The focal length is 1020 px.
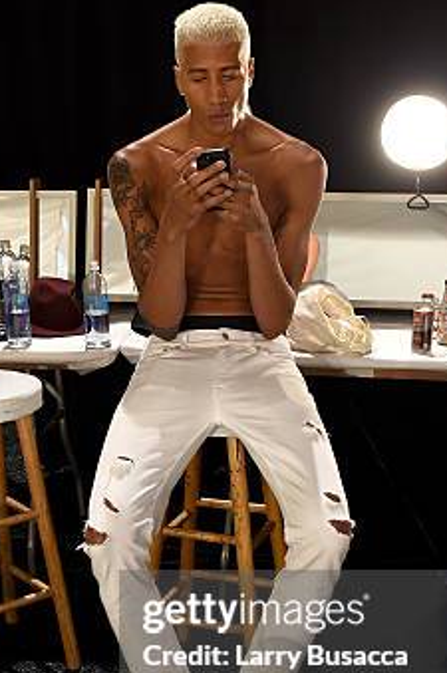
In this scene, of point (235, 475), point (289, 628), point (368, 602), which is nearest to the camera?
point (289, 628)

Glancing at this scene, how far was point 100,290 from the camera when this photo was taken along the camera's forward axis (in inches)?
124

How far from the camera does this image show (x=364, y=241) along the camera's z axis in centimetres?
361

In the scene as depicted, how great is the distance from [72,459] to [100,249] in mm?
778

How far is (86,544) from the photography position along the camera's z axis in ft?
7.28

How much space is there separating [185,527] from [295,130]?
5.34 ft

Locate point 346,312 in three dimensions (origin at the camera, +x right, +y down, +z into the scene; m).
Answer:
(0.35, -0.07, 2.95)

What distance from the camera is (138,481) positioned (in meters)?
2.28

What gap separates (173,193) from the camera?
7.73ft

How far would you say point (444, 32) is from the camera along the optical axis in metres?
3.69

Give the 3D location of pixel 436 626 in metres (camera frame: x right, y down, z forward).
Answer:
(0.65, 0.88, 3.05)

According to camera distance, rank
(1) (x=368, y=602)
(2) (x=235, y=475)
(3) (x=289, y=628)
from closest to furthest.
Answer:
(3) (x=289, y=628) < (2) (x=235, y=475) < (1) (x=368, y=602)

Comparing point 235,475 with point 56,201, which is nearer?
point 235,475

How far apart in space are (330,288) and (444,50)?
3.89 feet

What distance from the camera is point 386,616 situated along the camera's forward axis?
3.11m

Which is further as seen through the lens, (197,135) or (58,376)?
(58,376)

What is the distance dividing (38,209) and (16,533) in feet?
3.92

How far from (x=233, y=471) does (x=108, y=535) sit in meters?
0.47

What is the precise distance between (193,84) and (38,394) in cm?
91

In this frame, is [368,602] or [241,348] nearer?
[241,348]

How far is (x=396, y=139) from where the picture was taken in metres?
3.52

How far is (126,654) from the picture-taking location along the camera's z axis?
2122 mm

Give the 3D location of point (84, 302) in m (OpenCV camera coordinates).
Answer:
(-0.45, -0.11, 3.29)
